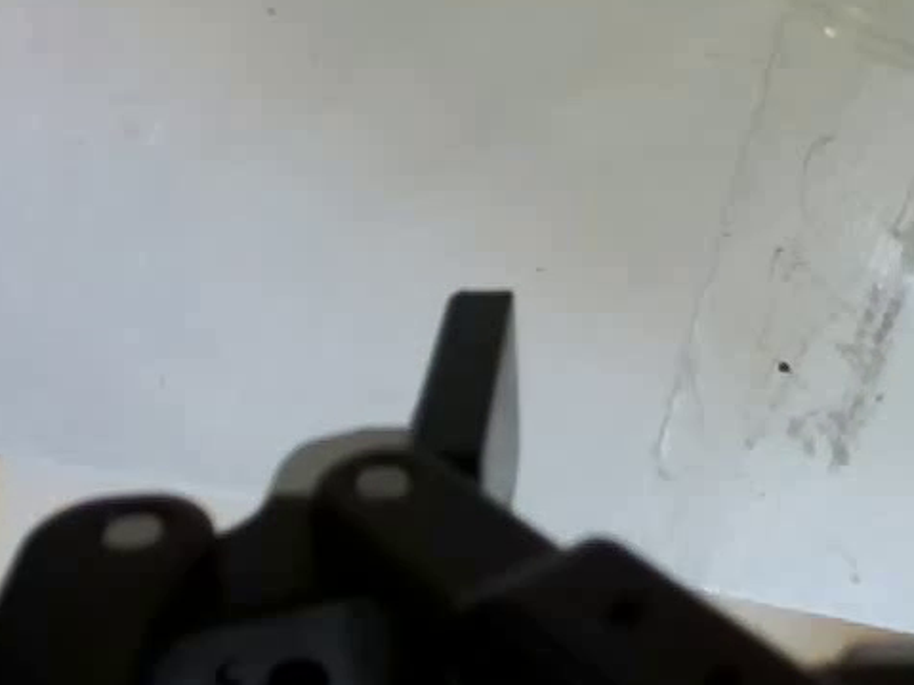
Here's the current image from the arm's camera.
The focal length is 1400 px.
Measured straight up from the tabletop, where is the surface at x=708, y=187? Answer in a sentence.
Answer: Relative to the tabletop, the height of the surface at x=708, y=187 is 0 millimeters.
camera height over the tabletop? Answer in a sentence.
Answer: The camera is 252 millimeters above the tabletop.
